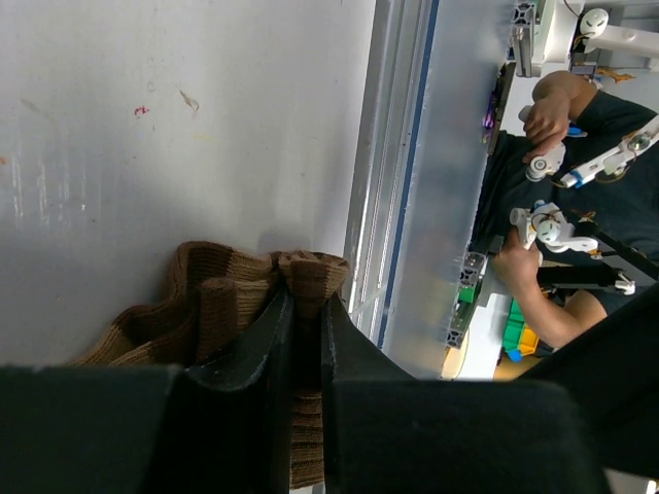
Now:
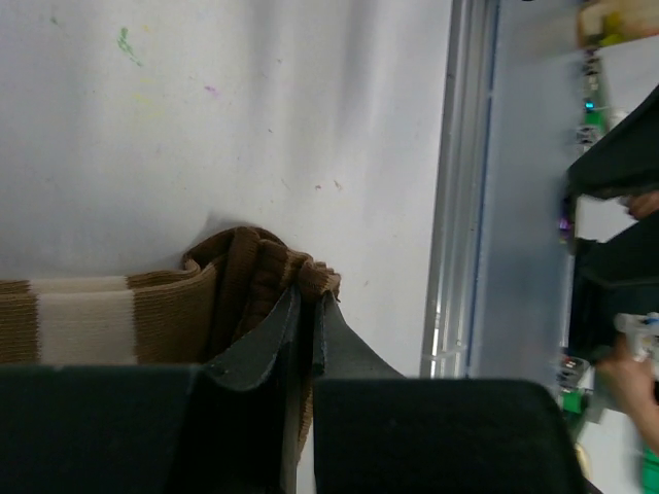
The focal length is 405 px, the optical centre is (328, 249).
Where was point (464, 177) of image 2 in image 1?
[401, 71]
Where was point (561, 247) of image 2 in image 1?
[483, 147]
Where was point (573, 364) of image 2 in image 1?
[474, 262]
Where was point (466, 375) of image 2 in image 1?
[383, 317]
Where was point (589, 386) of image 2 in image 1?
[483, 275]
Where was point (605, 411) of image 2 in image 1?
[493, 295]
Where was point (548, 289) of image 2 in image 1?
[465, 194]
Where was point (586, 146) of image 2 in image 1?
[521, 28]
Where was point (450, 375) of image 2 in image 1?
[368, 327]
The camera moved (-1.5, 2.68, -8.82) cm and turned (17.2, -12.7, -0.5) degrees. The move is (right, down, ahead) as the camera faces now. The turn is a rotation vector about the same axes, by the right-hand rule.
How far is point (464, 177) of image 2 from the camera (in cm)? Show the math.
Match in image 1: (401, 71)
Lens distortion: small
With the camera's turn undone = (401, 71) rotated by (-17.2, 12.7, 0.5) degrees = (490, 197)
Disparity in x = 490 − 464 = 26 px
Pixels from centre = 490 − 328 = 162 px
Depth = (focal length × move right − pixels from centre × move ahead) / disparity = (405 × (-1.5) − 162 × (-8.82)) / 26 = (-607.5 − (-1428.84)) / 26 = 821.34 / 26 = 31.6 cm
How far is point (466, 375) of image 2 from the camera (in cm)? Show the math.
Match in image 1: (383, 317)
Lens distortion: small
With the camera's turn undone = (383, 317) rotated by (-17.2, 12.7, 0.5) degrees = (490, 463)
Disparity in y = 463 − 375 = 88 px
Pixels from centre = 463 − 249 = 214 px
Depth = (focal length × move down − pixels from centre × move ahead) / disparity = (405 × 2.68 − 214 × (-8.82)) / 88 = (1085.4 − (-1887.48)) / 88 = 2972.88 / 88 = 33.8 cm
